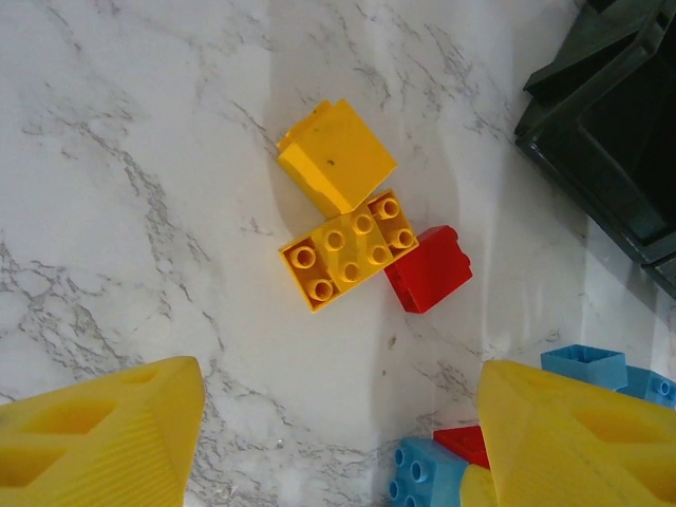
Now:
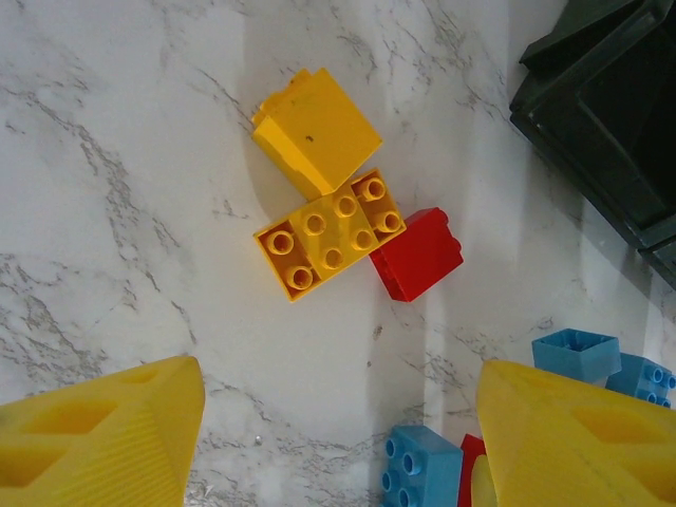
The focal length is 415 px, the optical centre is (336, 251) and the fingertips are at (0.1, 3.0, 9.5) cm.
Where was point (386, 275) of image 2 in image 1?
[400, 289]
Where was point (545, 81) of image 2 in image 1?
[548, 107]
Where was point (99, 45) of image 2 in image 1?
[143, 81]
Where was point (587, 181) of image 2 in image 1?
[590, 200]
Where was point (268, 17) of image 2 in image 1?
[292, 52]
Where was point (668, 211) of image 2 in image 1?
[668, 229]
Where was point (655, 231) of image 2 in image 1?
[657, 247]
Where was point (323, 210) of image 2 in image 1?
[342, 227]
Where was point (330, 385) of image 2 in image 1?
[347, 392]
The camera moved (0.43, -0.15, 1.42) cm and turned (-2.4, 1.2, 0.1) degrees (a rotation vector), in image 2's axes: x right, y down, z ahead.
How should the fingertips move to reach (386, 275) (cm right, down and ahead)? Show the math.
In image 1: (400, 289)
Lens distortion: small
Without the rotation = (400, 289) rotated by (2.4, -1.2, -0.1) degrees = (391, 271)
Parallax in x = 391 - 386 = 5 px, too small to triangulate
Depth by eye ≈ 20.0 cm
Right of the camera = (x - centre x) · depth / focal length = (386 - 336) · 20.0 / 415 = 2.4 cm
Down from the camera = (y - centre y) · depth / focal length = (275 - 251) · 20.0 / 415 = 1.2 cm
Offset = (right, down, depth) - fingertips = (2.4, 1.2, 20.0) - (0.1, 3.0, 9.5) = (2.3, -1.8, 10.5) cm
Is that point where the fingertips would close? no
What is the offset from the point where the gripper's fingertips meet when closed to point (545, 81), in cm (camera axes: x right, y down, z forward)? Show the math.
In image 1: (548, 107)
Lens distortion: small
Without the rotation = (548, 107) rotated by (2.4, -1.2, -0.1) degrees = (540, 88)
Parallax in y = 88 - 81 = 7 px, too small to triangulate
Depth by eye ≈ 21.3 cm
Right of the camera ≈ 10.9 cm
Down from the camera ≈ -8.8 cm
Offset = (right, down, depth) - fingertips = (10.9, -8.8, 21.3) - (0.1, 3.0, 9.5) = (10.8, -11.8, 11.8) cm
Is that point where the fingertips would close? no
